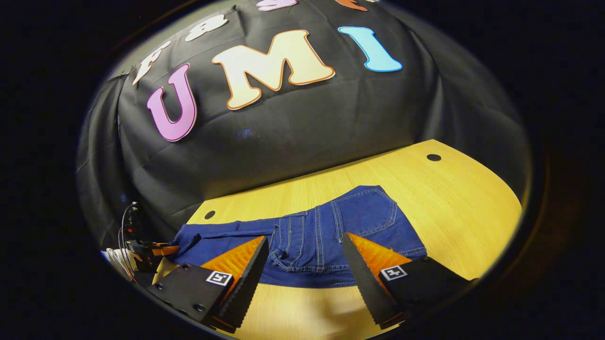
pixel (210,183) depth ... 57.1 centimeters
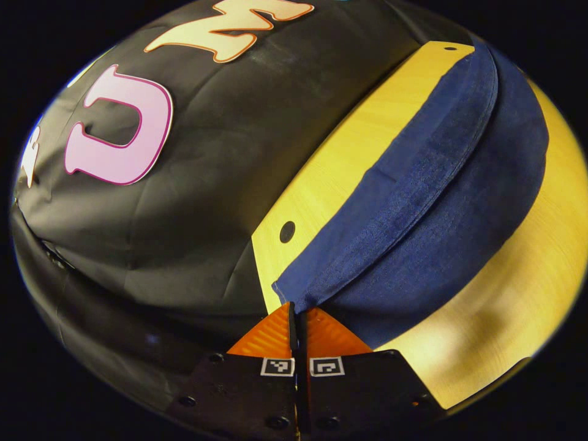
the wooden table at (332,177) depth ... 40.8 centimeters
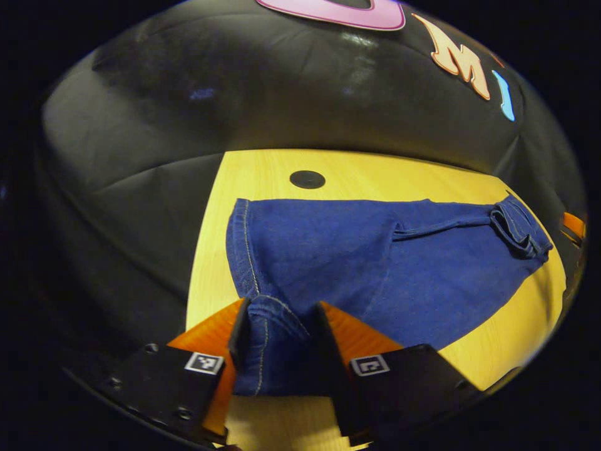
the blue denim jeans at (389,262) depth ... 17.8 centimeters
